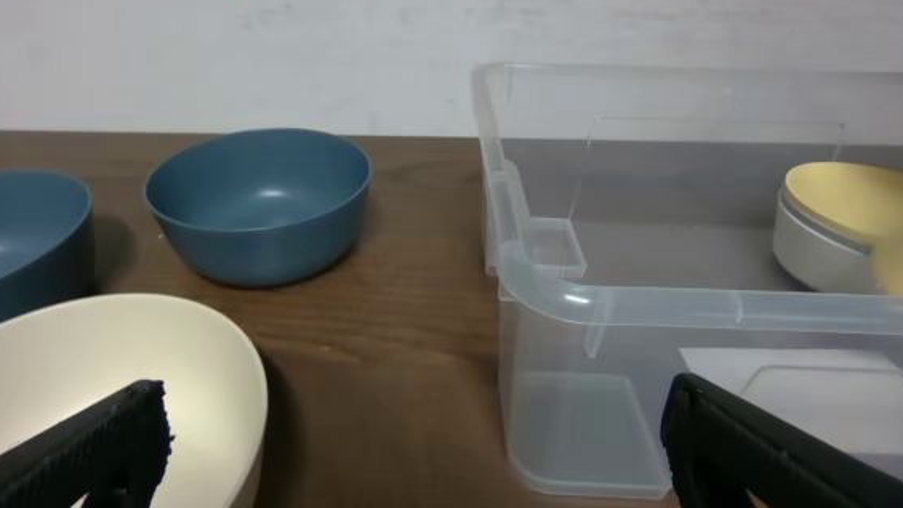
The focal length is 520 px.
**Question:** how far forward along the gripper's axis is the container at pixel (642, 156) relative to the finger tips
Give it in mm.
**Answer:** 318

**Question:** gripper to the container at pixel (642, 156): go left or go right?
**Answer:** right

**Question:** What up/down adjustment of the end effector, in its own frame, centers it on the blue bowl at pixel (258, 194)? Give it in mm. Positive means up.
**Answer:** -113

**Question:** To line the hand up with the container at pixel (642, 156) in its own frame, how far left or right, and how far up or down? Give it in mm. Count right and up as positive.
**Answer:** (187, -62)

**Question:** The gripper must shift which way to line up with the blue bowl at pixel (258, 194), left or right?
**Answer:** left

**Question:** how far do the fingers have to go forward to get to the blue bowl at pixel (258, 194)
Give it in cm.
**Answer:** 36.0

